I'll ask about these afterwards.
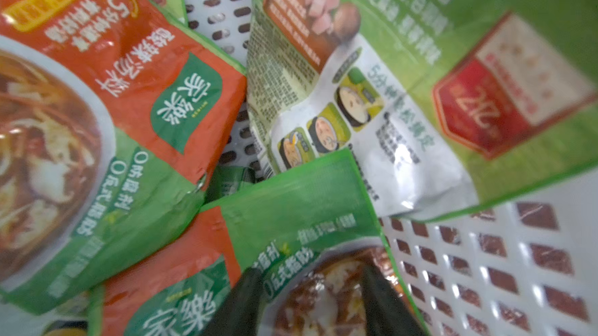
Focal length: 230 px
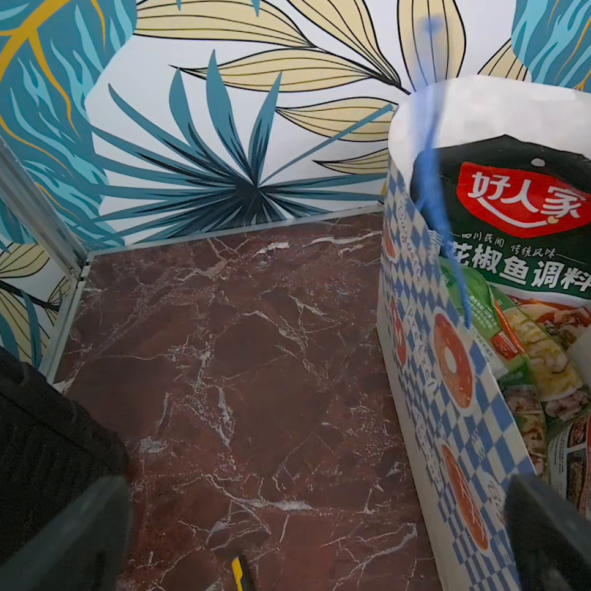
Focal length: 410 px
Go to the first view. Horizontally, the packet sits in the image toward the left.
